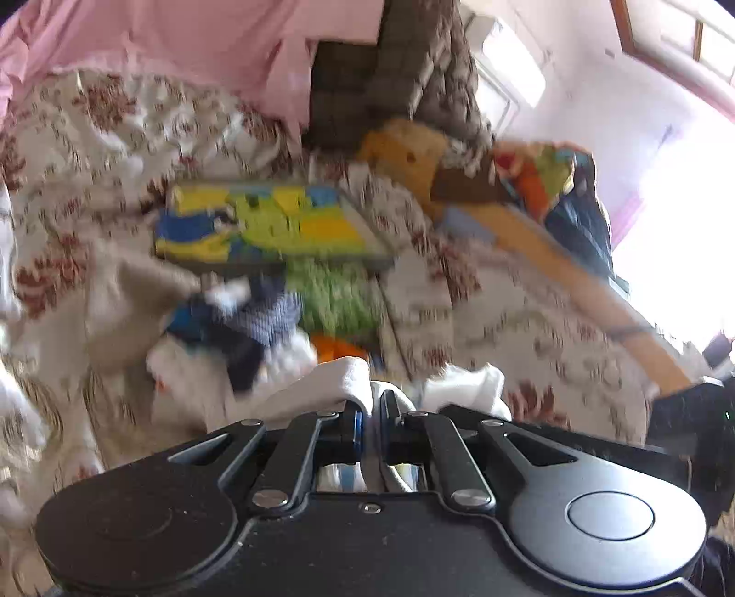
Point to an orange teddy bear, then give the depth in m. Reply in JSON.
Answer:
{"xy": [404, 152], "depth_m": 0.769}

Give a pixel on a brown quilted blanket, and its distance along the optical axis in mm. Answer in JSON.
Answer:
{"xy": [391, 74], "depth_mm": 682}

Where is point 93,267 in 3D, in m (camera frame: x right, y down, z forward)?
(-0.232, -0.042, 0.215)

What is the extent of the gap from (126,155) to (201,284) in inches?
15.72

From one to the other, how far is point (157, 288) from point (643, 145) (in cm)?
327.5

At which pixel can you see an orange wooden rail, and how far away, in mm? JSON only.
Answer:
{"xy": [574, 276], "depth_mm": 553}

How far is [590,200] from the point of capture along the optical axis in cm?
69.1

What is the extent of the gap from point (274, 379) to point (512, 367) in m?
0.355

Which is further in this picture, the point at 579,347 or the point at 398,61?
the point at 398,61

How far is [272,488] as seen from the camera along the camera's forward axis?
0.062 metres

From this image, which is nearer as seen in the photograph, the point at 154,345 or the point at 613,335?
the point at 154,345

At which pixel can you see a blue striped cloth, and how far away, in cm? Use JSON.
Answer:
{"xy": [262, 317], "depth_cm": 25.9}

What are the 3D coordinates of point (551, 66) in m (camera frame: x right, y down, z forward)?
(1.342, -1.873, 1.786)

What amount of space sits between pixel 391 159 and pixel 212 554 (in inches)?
34.17

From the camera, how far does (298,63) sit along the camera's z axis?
2.230 ft

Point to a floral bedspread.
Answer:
[92,152]

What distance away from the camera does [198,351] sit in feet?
0.773

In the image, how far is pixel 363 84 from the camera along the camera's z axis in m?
0.763

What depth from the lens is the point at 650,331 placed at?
45.5cm

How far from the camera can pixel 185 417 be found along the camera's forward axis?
0.223 m

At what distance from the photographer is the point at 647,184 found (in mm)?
2019

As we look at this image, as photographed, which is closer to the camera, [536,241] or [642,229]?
[536,241]
